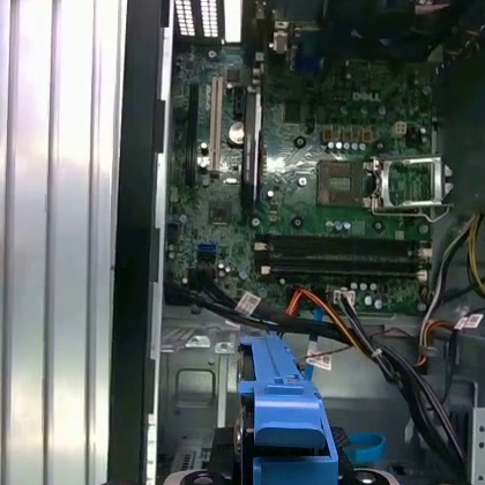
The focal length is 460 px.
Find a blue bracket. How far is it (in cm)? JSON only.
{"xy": [293, 463], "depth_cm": 11.3}
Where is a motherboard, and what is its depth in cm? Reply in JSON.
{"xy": [304, 164], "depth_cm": 42.3}
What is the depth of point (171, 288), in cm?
39.1
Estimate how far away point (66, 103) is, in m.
0.439
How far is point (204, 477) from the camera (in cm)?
11.3
